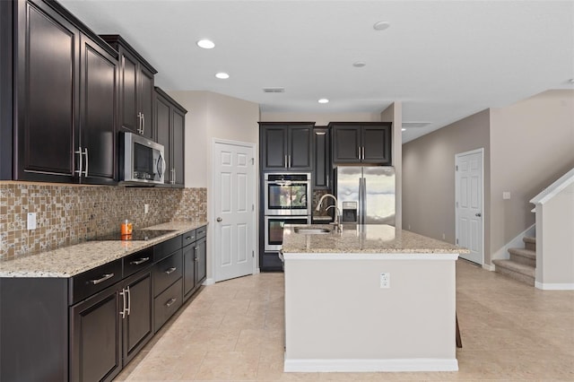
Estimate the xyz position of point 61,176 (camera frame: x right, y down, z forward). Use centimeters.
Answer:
(-140, -9, 202)

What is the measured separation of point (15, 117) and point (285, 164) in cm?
391

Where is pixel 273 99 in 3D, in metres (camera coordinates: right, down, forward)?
(-0.21, -1.41, 5.01)

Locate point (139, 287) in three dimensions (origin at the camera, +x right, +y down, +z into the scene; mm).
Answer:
(-1123, 734, 2486)

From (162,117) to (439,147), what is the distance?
6004mm

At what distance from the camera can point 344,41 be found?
306 cm

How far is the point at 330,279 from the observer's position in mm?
2365

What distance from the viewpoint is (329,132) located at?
5.49 meters

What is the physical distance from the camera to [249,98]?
4949mm

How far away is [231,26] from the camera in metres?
2.80

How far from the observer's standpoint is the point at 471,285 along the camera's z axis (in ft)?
14.9

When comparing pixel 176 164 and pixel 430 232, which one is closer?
pixel 176 164

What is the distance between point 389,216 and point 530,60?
2.54 meters

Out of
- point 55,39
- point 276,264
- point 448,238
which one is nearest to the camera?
point 55,39

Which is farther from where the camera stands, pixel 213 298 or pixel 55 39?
pixel 213 298

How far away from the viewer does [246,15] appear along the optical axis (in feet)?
8.62

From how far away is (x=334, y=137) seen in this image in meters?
5.35

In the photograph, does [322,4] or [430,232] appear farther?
[430,232]

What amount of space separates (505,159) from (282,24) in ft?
14.9

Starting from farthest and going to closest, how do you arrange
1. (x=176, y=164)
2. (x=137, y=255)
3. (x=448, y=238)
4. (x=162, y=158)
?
(x=448, y=238) → (x=176, y=164) → (x=162, y=158) → (x=137, y=255)

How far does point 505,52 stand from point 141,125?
369cm

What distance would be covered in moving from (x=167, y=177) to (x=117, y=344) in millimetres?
2161

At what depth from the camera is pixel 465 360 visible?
249 cm
